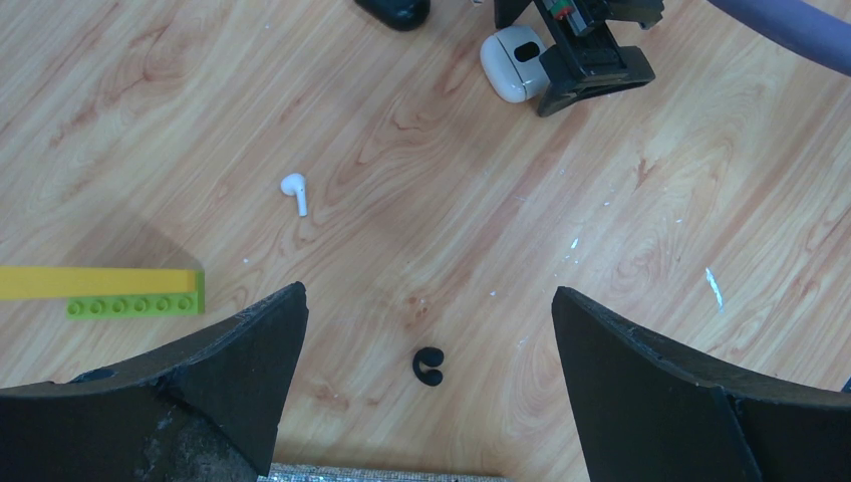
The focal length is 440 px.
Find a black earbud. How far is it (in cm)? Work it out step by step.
Position in the image: (430, 355)
Edges: (428, 347), (428, 385)
Apparent span = 385 − 347 = 38 px
Actual span ≈ 2.6 cm
Distance from the camera = focal length × actual span / apparent span = 440 × 2.6 / 38 = 30.1 cm
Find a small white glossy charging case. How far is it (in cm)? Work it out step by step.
Position in the image: (512, 47)
Edges: (503, 30), (530, 98)
Apparent span = √((530 − 503)² + (98 − 30)²) = 73 px
Actual span ≈ 5.2 cm
Distance from the camera = focal length × actual span / apparent span = 440 × 5.2 / 73 = 31.3 cm
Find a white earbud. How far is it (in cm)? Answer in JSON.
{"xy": [293, 181], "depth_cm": 31.3}
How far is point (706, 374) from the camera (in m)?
0.079
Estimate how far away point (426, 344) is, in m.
0.314
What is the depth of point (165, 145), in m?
0.329
